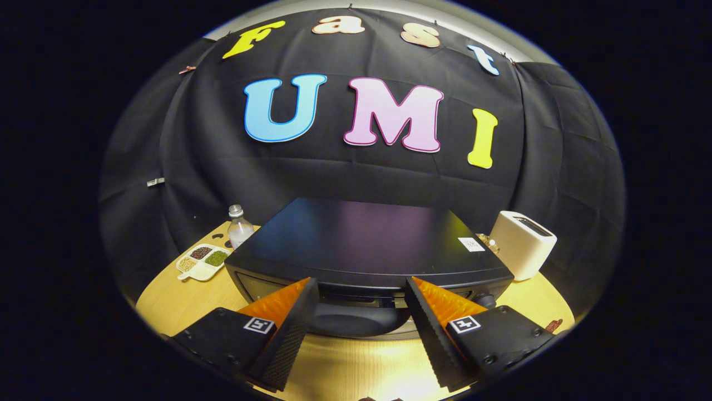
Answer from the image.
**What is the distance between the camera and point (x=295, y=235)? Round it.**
About 8 inches.

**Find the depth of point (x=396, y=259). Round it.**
About 7 inches.

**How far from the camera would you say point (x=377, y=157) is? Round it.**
About 24 inches.

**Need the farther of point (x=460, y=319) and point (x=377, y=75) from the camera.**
Point (x=377, y=75).

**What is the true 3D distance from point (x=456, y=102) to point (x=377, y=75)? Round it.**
About 13 inches.

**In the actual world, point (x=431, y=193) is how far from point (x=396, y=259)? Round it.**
About 23 inches.

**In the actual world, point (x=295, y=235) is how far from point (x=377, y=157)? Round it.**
About 20 inches.

